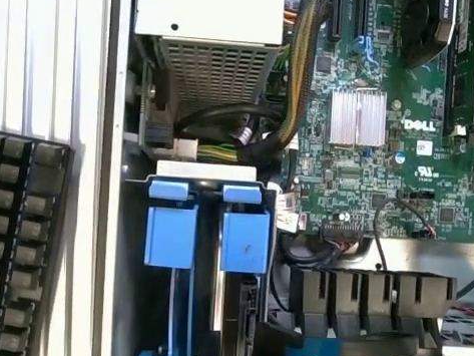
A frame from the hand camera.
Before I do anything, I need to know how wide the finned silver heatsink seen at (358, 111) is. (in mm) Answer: 43mm
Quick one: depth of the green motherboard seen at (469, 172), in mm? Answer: 324mm
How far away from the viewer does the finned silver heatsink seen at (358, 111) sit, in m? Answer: 0.309m
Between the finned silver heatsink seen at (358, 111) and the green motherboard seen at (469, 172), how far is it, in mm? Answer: 109mm
